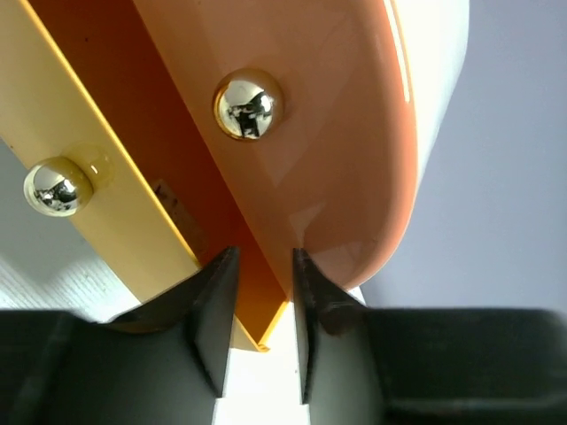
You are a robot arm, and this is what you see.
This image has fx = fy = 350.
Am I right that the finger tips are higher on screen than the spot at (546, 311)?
yes
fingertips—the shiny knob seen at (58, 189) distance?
82 millimetres
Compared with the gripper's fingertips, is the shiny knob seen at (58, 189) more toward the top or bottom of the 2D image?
top
